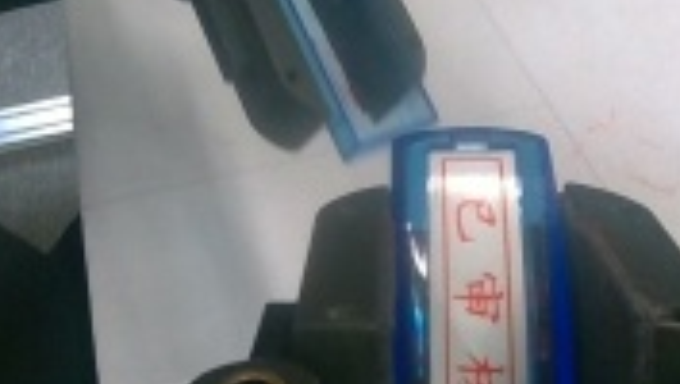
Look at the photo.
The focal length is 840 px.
How far into the scene is the spot at column 194, row 270, counting from the camera?
[a] 31.1 cm
[b] 61.0 cm
Answer: a
How far into the scene is the blue stamp seen at column 474, row 328, counting from the camera?
[a] 4.4 cm
[b] 16.1 cm
[c] 8.5 cm
[d] 2.3 cm
Answer: c
How far into the scene is the spot at column 378, row 13, counting from the camera?
[a] 43.8 cm
[b] 20.5 cm
Answer: b
